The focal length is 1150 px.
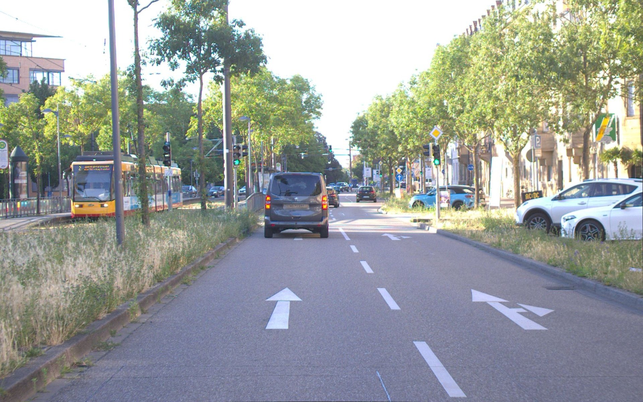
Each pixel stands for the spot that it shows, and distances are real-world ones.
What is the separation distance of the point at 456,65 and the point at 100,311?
49.4 meters

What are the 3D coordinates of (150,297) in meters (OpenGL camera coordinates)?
(-2.08, -1.22, -14.10)

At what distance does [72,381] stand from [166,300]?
229 inches

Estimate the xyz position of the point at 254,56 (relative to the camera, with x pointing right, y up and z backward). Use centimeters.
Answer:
(-208, 444, -3647)

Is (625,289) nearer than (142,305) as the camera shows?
No

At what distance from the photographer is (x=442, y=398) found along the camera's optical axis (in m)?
8.27

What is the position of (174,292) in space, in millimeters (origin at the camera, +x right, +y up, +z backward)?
(-1973, -1302, -15680)

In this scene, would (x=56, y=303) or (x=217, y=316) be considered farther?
(x=217, y=316)

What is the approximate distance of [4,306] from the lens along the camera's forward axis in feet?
32.0

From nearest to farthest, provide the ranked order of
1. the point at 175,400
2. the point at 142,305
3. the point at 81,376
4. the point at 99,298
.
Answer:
the point at 175,400, the point at 81,376, the point at 99,298, the point at 142,305

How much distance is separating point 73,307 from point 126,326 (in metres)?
1.59

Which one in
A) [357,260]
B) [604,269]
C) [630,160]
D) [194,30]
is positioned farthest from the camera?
[630,160]

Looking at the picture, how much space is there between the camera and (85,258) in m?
15.3

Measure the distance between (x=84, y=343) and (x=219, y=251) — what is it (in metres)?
13.6

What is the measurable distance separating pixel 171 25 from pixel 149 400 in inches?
1130

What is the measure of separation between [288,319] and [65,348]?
3724 mm

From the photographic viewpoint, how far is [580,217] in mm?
27617

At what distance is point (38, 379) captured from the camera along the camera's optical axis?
8221mm

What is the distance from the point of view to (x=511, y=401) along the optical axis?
8133mm

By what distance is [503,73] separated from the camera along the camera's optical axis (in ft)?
154

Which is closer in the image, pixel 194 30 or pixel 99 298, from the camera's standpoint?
pixel 99 298

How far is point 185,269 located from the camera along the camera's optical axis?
17.9m

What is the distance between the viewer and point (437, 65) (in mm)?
71676
